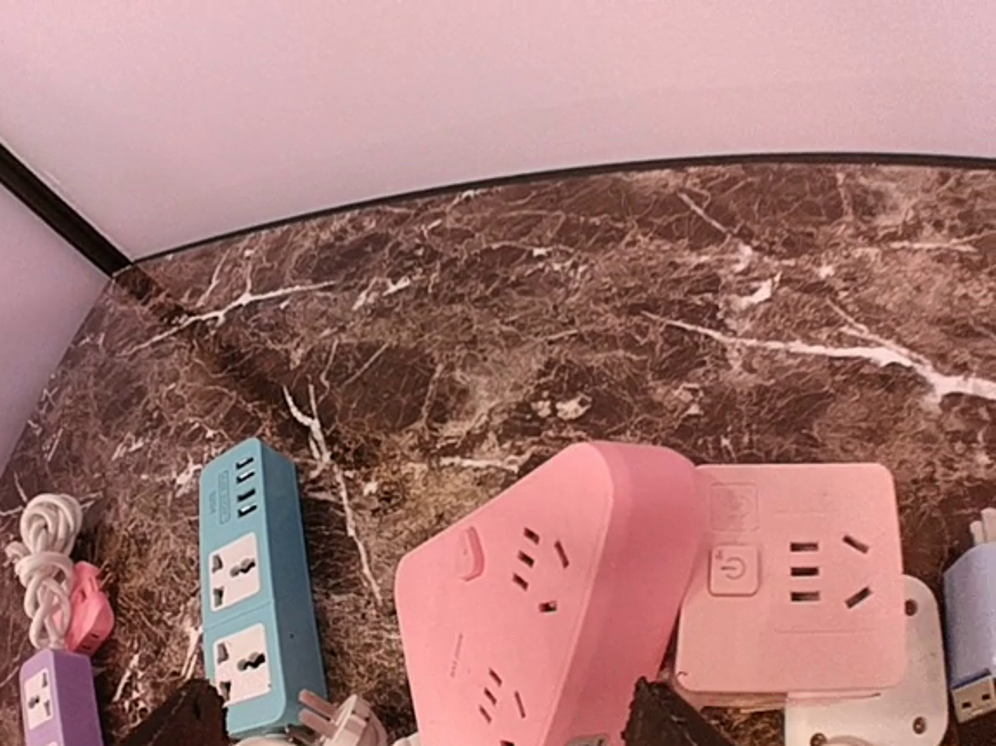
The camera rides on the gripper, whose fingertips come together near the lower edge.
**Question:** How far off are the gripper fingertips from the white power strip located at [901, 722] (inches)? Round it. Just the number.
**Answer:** 6

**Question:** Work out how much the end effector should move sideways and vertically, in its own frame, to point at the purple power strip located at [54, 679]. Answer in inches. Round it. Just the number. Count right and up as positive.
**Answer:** [-9, -7]

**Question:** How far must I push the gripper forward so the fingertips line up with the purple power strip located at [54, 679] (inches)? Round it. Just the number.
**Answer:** 5

